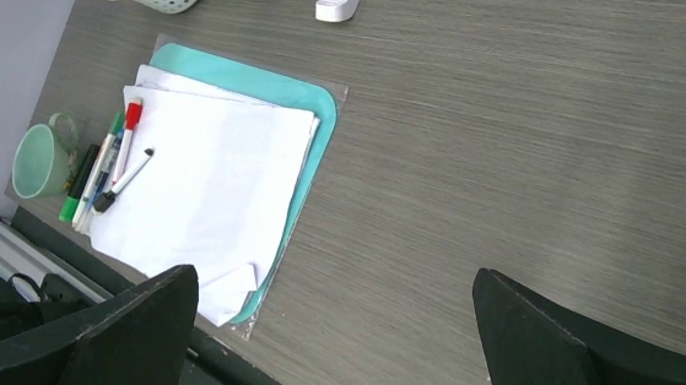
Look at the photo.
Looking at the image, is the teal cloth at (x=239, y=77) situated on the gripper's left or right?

Left

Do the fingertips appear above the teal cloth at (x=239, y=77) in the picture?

No

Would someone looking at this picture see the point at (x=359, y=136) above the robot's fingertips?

Yes

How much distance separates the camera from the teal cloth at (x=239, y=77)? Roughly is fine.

Around 526 mm

